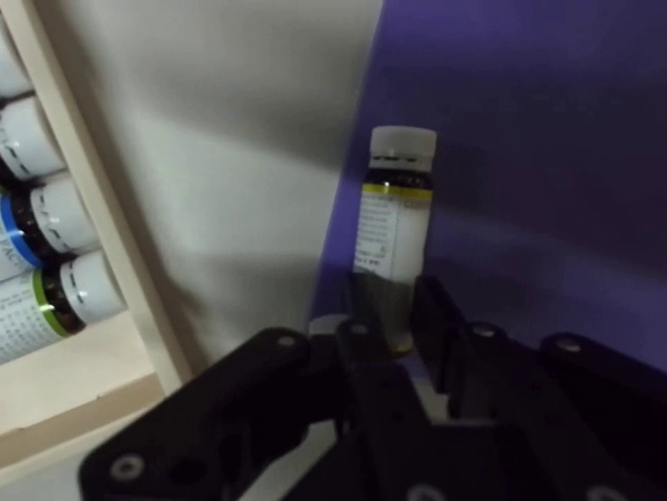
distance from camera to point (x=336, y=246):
19.2 cm
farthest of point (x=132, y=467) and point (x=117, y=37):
Point (x=117, y=37)
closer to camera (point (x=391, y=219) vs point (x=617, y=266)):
Point (x=391, y=219)
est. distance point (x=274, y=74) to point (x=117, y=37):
5.3 cm
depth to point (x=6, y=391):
16.7 cm
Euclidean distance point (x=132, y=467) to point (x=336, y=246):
12.2 cm
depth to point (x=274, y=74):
17.7 cm
